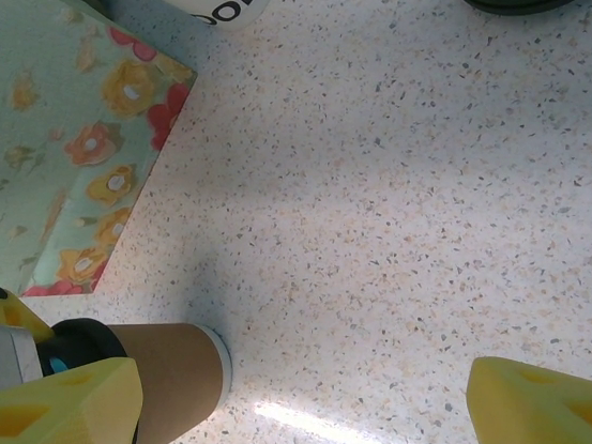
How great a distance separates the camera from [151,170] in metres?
0.336

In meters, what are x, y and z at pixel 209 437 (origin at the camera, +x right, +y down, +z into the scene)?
(-0.059, 0.146, 0.282)

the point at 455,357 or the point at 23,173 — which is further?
the point at 23,173

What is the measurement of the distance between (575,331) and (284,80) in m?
0.214

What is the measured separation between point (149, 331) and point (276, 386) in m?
0.084

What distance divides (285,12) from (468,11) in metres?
0.120

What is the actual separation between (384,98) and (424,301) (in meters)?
0.114

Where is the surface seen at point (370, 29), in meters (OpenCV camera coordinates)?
(0.044, -0.114, 0.246)

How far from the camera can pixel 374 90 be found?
9.51 inches

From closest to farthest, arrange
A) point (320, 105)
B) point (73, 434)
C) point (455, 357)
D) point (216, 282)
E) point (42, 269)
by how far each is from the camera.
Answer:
point (73, 434), point (455, 357), point (320, 105), point (216, 282), point (42, 269)

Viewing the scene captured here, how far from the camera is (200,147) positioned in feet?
1.018

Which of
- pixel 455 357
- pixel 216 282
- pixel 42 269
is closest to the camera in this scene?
pixel 455 357

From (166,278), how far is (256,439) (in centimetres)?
13.1

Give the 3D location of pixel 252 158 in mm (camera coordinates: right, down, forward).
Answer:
(-30, -43, 284)

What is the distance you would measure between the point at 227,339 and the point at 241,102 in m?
0.164

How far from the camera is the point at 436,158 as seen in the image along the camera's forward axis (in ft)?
0.721

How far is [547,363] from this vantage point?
18.6 centimetres

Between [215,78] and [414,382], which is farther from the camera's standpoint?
[215,78]

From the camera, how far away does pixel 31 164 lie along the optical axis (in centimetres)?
26.4

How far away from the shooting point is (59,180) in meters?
0.284

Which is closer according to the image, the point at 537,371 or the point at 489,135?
the point at 537,371

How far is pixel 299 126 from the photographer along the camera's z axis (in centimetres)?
26.7

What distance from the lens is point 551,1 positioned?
179 millimetres
